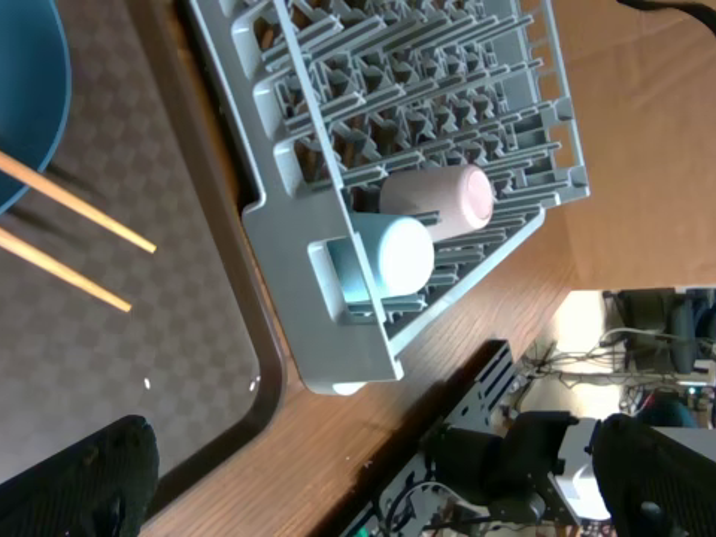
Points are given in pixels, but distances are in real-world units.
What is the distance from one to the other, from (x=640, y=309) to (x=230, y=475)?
3.499 m

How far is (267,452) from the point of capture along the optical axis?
1.231 ft

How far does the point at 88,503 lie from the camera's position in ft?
0.255

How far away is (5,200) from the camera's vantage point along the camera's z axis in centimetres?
22.3

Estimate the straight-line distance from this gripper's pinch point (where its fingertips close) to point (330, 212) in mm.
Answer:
235

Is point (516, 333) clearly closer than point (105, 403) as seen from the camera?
No

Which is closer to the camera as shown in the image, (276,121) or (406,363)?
(276,121)

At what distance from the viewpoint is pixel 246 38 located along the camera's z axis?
12.21 inches

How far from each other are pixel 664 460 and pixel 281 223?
300mm

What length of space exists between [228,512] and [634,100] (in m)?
0.783

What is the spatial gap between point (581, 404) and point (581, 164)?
2312 mm

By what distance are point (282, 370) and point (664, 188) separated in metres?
0.695

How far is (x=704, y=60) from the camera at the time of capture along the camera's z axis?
2.177 feet

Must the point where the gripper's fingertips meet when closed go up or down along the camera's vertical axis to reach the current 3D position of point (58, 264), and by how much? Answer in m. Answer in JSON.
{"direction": "up", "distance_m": 0.036}

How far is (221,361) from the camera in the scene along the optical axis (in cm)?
34.8

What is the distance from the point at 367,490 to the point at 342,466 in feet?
0.146

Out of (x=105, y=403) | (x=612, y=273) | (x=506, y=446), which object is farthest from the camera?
(x=612, y=273)

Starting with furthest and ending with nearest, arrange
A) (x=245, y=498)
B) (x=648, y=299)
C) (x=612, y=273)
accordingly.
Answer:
(x=648, y=299) > (x=612, y=273) > (x=245, y=498)

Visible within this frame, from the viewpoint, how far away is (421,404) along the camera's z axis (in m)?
0.521

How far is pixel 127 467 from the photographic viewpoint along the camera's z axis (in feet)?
0.289

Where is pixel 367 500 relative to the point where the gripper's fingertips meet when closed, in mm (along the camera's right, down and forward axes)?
(7, 174, 337)

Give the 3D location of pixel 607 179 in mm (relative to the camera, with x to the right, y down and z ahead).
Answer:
(420, -149, 799)

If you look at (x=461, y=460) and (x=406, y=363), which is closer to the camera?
(x=461, y=460)

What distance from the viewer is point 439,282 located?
52.1 cm

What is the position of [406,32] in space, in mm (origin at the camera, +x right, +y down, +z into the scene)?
(51, -249, 507)

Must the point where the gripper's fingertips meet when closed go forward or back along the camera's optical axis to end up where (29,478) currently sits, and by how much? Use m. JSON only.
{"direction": "back", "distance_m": 0.026}

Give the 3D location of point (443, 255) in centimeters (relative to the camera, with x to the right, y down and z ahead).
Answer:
(9.4, -1.4, 52.7)
